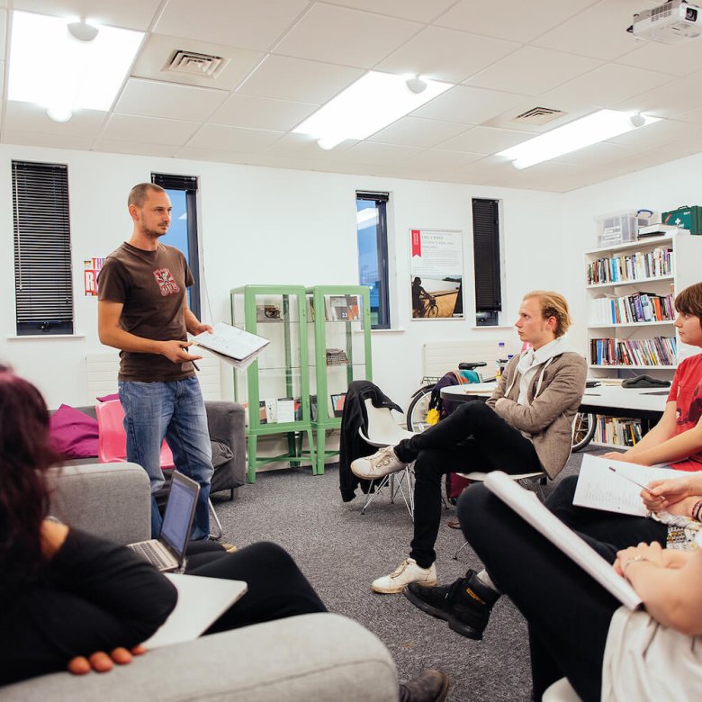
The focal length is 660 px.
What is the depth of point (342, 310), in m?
5.492
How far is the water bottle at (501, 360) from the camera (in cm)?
646.1
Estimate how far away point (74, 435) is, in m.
3.932
